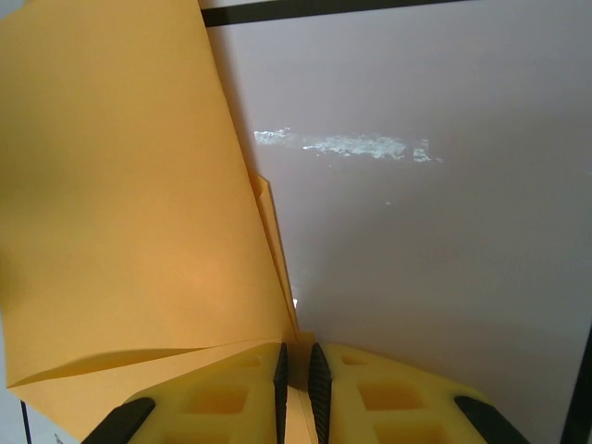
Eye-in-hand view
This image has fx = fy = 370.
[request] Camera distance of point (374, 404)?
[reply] 2.6 inches.
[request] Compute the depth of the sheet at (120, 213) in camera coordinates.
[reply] 4.1 inches.
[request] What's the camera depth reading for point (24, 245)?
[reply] 5.2 inches.
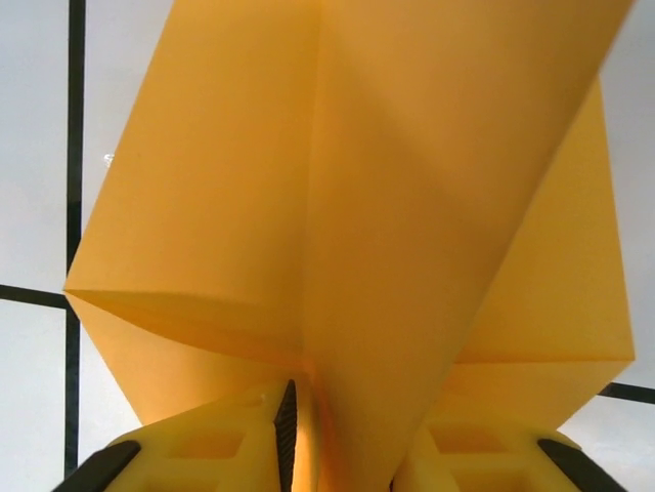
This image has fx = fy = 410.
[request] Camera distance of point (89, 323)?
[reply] 3.5 inches.
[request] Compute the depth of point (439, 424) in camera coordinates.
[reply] 2.7 inches.
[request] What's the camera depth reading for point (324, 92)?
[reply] 3.5 inches.
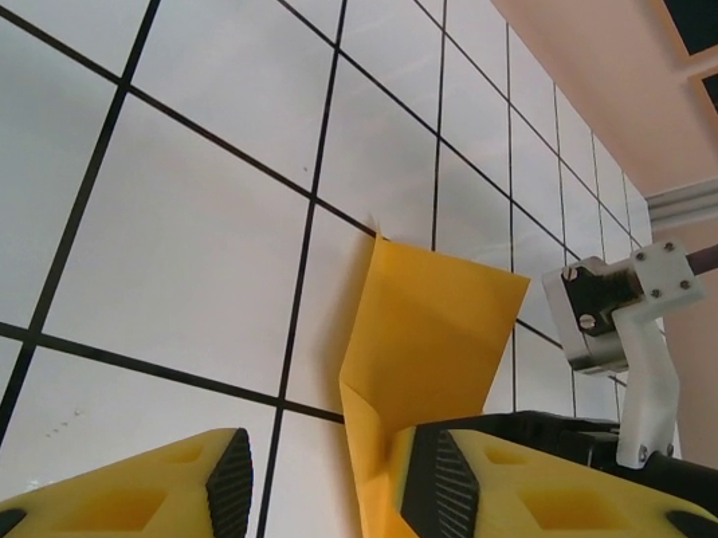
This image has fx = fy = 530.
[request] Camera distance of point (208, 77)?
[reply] 9.0 inches.
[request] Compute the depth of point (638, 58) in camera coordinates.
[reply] 22.3 inches.
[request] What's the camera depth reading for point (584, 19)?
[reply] 20.8 inches.
